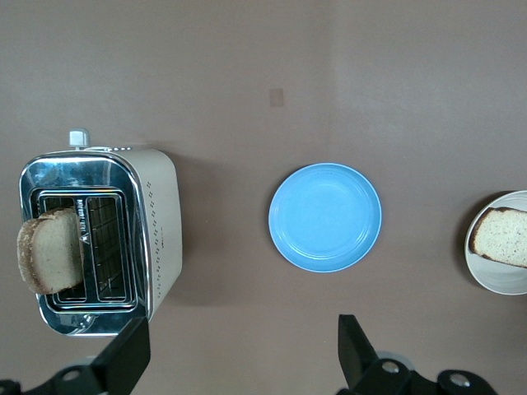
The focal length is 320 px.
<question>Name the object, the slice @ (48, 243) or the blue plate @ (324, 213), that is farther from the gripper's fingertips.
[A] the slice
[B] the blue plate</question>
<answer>B</answer>
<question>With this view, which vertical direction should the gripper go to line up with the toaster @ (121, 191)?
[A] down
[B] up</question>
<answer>B</answer>
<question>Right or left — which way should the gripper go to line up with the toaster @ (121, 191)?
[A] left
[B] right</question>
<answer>A</answer>
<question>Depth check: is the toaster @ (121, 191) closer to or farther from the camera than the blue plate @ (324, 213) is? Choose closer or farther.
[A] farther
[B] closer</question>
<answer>B</answer>
